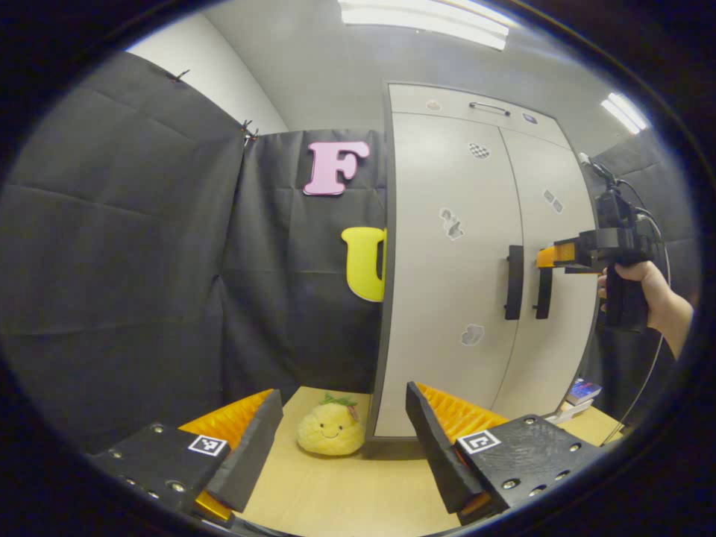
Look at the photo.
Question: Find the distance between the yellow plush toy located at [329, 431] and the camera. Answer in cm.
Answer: Approx. 47.0 cm.

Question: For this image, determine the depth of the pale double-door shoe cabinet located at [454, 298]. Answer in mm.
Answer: Approx. 423 mm.

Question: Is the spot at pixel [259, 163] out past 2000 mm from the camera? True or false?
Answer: False.

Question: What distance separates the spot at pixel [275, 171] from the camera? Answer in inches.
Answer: Approx. 41.2 in.

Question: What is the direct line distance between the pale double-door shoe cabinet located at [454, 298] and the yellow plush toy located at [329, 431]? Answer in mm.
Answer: Approx. 478 mm.

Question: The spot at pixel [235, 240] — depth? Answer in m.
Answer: Approx. 0.961 m.

